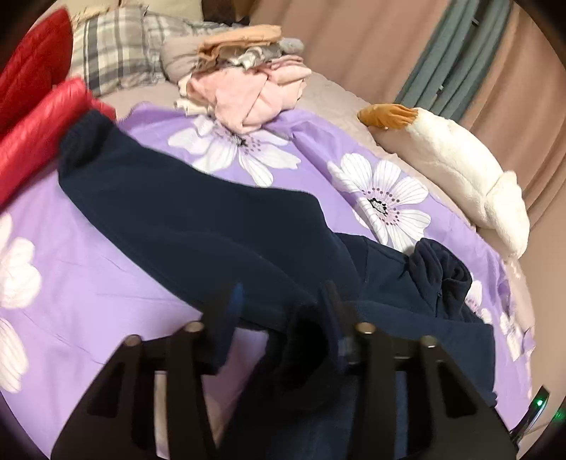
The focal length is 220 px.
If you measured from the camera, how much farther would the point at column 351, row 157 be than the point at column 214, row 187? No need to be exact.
~15 cm
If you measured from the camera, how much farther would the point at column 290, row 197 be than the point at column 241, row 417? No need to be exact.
~11 cm
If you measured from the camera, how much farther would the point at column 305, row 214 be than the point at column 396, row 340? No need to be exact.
~15 cm
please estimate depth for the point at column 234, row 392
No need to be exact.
~13 cm
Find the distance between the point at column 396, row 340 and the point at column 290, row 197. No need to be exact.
~18 cm
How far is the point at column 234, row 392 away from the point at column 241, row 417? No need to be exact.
~2 cm
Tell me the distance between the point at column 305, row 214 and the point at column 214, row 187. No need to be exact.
~11 cm
